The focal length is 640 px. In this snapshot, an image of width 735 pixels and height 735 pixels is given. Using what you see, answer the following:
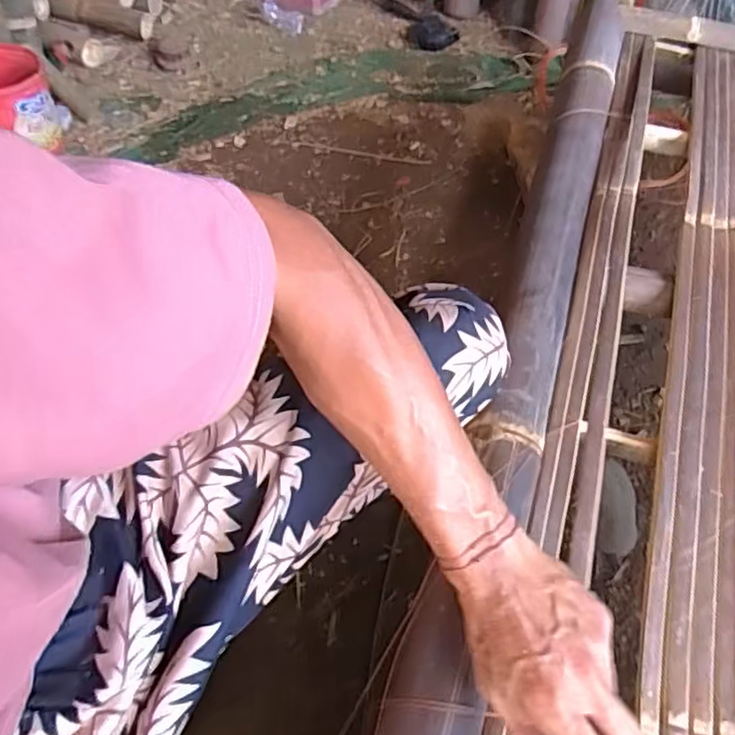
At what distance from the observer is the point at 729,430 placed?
0.51 metres

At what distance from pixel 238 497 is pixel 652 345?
716 millimetres

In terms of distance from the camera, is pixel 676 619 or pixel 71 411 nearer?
pixel 71 411

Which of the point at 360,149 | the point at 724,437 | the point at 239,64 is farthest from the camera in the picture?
the point at 239,64

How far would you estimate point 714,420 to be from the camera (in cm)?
51.0

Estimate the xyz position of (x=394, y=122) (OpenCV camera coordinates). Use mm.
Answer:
(57, -501, 1234)

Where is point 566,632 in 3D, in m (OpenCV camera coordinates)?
(0.116, 0.148, 0.374)

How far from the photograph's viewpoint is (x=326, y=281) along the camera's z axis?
0.35 metres

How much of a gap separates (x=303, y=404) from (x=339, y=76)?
101.7 cm

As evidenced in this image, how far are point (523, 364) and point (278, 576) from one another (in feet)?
0.86

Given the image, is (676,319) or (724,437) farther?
(676,319)

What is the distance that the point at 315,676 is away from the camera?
76.5cm

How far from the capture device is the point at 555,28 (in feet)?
4.10

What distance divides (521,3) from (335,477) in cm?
124.4

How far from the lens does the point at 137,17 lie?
1.31 metres

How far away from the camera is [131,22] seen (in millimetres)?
1321

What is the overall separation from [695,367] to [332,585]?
0.49 meters

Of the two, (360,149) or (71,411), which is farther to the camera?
(360,149)

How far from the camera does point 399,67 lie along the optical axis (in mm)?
1299

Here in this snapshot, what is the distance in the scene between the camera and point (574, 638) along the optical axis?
1.224 feet

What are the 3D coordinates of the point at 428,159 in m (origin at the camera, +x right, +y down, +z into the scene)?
(0.120, -0.407, 1.182)

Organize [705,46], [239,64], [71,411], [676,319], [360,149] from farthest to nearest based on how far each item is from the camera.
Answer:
[239,64] → [360,149] → [705,46] → [676,319] → [71,411]

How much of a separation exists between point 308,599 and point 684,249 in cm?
58.1
